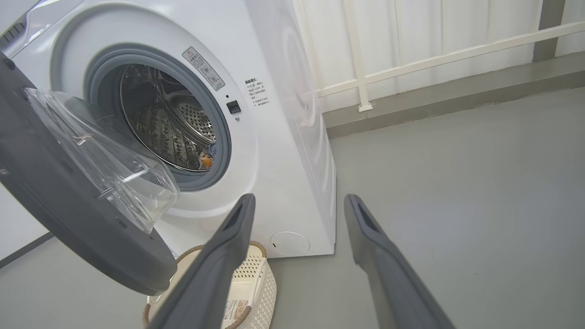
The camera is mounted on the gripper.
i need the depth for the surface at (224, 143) It's 446 millimeters away.
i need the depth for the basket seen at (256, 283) It's 441 millimeters away.
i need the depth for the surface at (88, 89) It's 409 millimeters away.
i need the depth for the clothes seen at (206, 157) It's 606 millimeters away.
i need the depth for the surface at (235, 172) It's 485 millimeters away.
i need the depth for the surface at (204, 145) It's 793 millimeters away.
